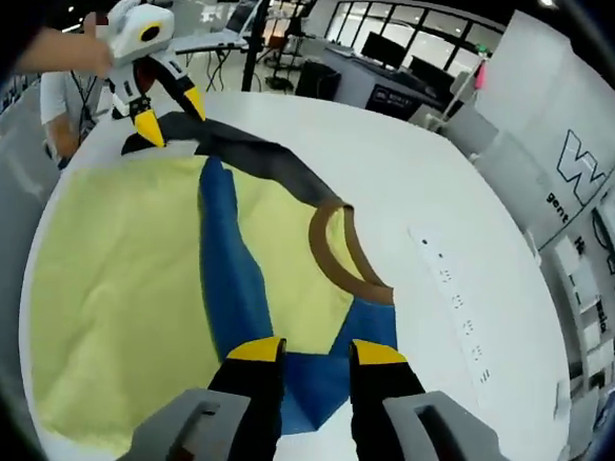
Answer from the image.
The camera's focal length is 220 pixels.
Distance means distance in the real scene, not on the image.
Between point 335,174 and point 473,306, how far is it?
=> 29.9 centimeters
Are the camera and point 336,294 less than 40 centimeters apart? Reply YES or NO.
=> YES
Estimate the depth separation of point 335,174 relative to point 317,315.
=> 14.6 centimeters
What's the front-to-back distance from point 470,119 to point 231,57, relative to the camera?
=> 129.8 centimeters
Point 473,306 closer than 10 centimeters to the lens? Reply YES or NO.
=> NO
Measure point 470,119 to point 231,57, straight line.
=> 374.7 centimeters
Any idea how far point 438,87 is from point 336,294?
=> 263.6 centimeters
